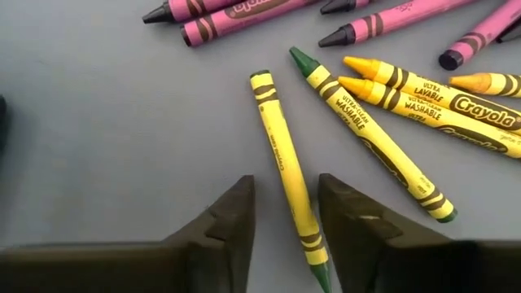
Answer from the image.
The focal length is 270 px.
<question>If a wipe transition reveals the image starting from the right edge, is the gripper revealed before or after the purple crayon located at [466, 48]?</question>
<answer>After.</answer>
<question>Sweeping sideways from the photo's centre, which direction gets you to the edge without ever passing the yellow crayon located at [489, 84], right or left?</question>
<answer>Left.</answer>
